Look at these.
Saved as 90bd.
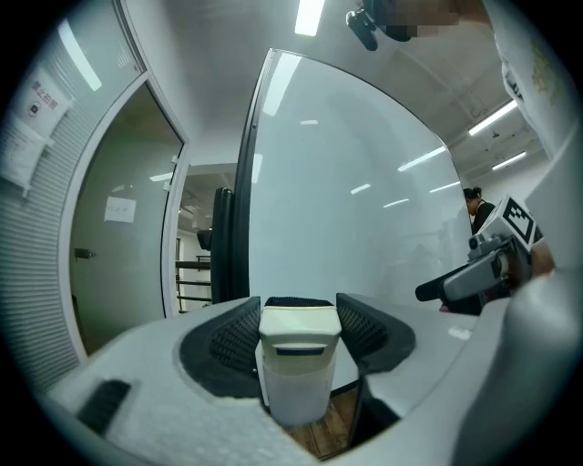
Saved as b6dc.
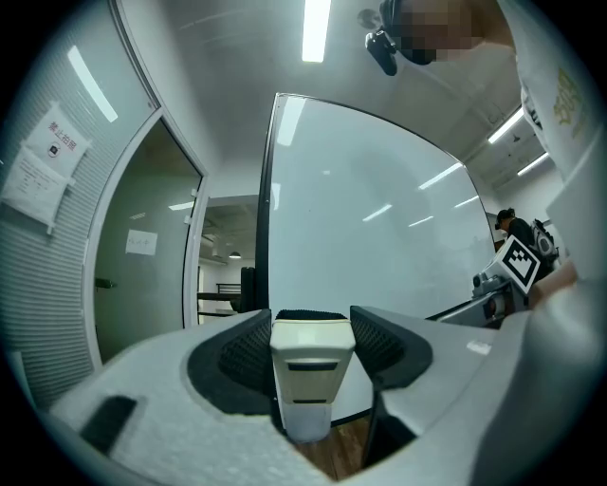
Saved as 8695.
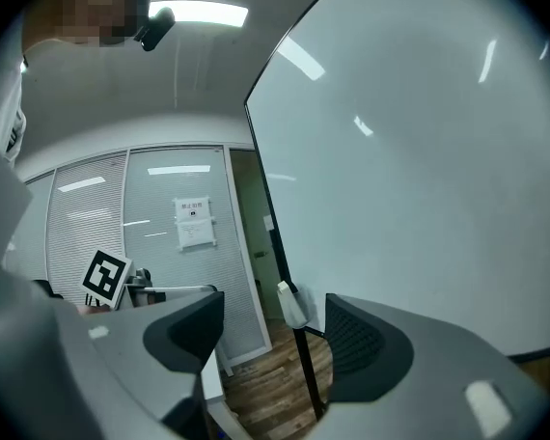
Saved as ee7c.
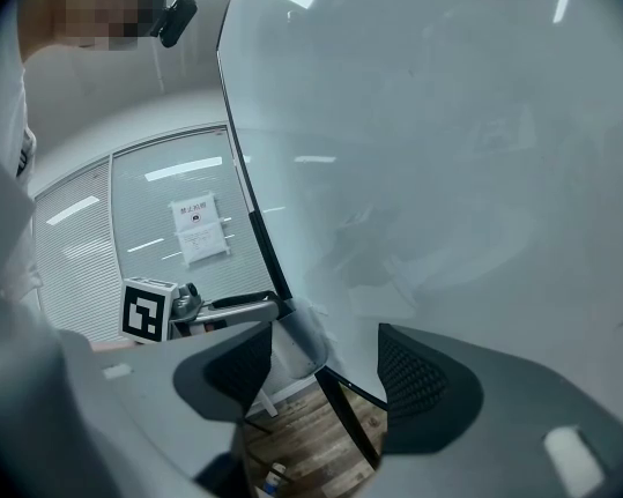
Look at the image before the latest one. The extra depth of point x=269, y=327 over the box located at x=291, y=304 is 1148 mm.
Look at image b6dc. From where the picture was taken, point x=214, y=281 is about 3960 mm away.
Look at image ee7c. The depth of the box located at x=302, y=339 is 217 mm.
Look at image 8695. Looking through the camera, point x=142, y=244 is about 999 mm away.
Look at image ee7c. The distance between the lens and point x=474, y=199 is 56 mm.
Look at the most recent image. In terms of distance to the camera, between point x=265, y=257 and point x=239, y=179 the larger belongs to point x=239, y=179.
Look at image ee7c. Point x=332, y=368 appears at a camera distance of 256 mm.
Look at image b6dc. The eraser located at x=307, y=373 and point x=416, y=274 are 316 mm apart.
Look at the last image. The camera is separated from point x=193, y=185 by 1177 mm.
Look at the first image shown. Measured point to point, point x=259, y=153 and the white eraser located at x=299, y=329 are 197 mm apart.
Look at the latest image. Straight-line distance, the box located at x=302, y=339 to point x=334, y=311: 68 mm.
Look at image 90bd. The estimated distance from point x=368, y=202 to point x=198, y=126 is 2157 mm.
